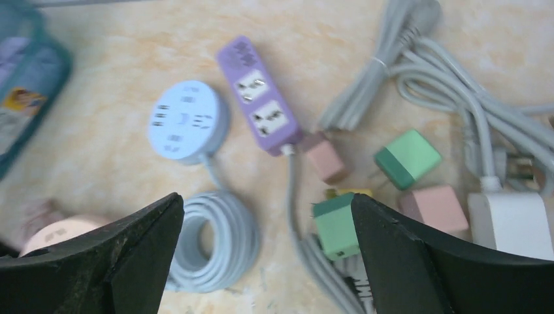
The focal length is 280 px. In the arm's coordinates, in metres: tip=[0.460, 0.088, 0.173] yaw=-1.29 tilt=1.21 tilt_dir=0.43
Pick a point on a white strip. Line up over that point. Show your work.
White strip: pixel (512, 222)
Going straight down, the gripper lands at: (314, 218)
Error right in the picture ≈ 0.137 m
Error up in the picture ≈ -0.008 m
Picture right, in the arm's axes = (cos(yaw), sin(yaw)) = (cos(-1.29), sin(-1.29)) = (0.277, -0.961)
Picture up, in the arm's axes = (-sin(yaw), cos(yaw)) = (0.961, 0.277)
Move = error right × picture right + error up × picture up = 0.137 × (0.277, -0.961) + (-0.008) × (0.961, 0.277) = (0.030, -0.134) m
New position = tip + move = (0.460, 0.088) + (0.030, -0.134) = (0.490, -0.046) m
Length of the move = √(0.030² + (-0.134)²) = 0.137 m
Lined up before the move (within 0.02 m)? 0.137 ≥ 0.02, so no
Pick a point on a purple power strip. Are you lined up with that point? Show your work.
Purple power strip: pixel (262, 104)
Going straight down, the gripper lands at: (314, 218)
Error right in the picture ≈ -0.061 m
Error up in the picture ≈ 0.131 m
Picture right, in the arm's axes = (cos(yaw), sin(yaw)) = (cos(-1.29), sin(-1.29)) = (0.277, -0.961)
Picture up, in the arm's axes = (-sin(yaw), cos(yaw)) = (0.961, 0.277)
Move = error right × picture right + error up × picture up = -0.061 × (0.277, -0.961) + 0.131 × (0.961, 0.277) = (0.109, 0.095) m
New position = tip + move = (0.460, 0.088) + (0.109, 0.095) = (0.569, 0.183) m
Length of the move = √(0.109² + 0.095²) = 0.145 m
Lined up (within 0.02 m)? 0.145 ≥ 0.02, so no
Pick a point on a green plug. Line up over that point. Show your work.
Green plug: pixel (336, 226)
Going straight down, the gripper lands at: (314, 218)
Error right in the picture ≈ 0.018 m
Error up in the picture ≈ -0.008 m
Picture right, in the arm's axes = (cos(yaw), sin(yaw)) = (cos(-1.29), sin(-1.29)) = (0.277, -0.961)
Picture up, in the arm's axes = (-sin(yaw), cos(yaw)) = (0.961, 0.277)
Move = error right × picture right + error up × picture up = 0.018 × (0.277, -0.961) + (-0.008) × (0.961, 0.277) = (-0.003, -0.020) m
New position = tip + move = (0.460, 0.088) + (-0.003, -0.020) = (0.457, 0.068) m
Length of the move = √((-0.003)² + (-0.020)²) = 0.02022 m
Lined up before the move (within 0.02 m)? 0.02022 ≥ 0.02, so no
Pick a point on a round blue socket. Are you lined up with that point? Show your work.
Round blue socket: pixel (188, 122)
Going straight down, the gripper lands at: (314, 218)
Error right in the picture ≈ -0.163 m
Error up in the picture ≈ 0.125 m
Picture right, in the arm's axes = (cos(yaw), sin(yaw)) = (cos(-1.29), sin(-1.29)) = (0.277, -0.961)
Picture up, in the arm's axes = (-sin(yaw), cos(yaw)) = (0.961, 0.277)
Move = error right × picture right + error up × picture up = -0.163 × (0.277, -0.961) + 0.125 × (0.961, 0.277) = (0.075, 0.191) m
New position = tip + move = (0.460, 0.088) + (0.075, 0.191) = (0.535, 0.279) m
Length of the move = √(0.075² + 0.191²) = 0.205 m
Lined up (within 0.02 m)? 0.205 ≥ 0.02, so no
